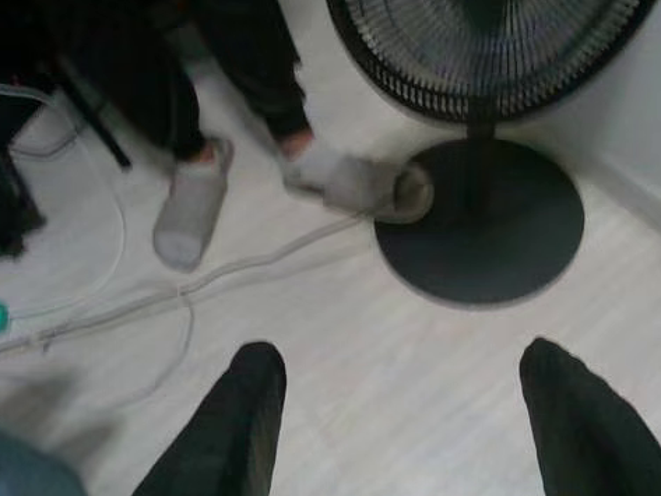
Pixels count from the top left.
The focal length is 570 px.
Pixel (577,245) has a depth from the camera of 889 mm.
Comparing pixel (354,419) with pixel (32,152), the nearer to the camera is pixel (354,419).
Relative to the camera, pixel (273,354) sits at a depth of 99 mm.
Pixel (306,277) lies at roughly 949 mm from the camera.
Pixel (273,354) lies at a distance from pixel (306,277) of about 851 mm.
